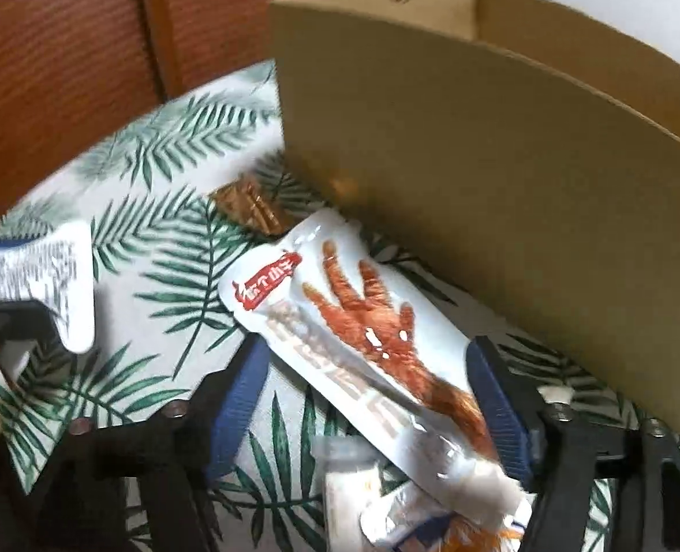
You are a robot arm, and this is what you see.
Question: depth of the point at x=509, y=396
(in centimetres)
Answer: It's 8.0 cm away.

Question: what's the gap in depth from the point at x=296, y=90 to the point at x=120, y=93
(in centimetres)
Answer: About 41.0 cm.

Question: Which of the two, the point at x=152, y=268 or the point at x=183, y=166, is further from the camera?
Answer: The point at x=183, y=166 is deeper.

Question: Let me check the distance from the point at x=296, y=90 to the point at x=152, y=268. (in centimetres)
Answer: The distance is about 13.3 cm.

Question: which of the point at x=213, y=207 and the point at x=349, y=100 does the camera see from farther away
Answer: The point at x=213, y=207 is more distant.

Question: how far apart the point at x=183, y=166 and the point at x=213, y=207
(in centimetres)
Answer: It comes to 6.3 cm.

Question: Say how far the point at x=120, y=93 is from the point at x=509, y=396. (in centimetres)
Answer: Roughly 82.6 cm.

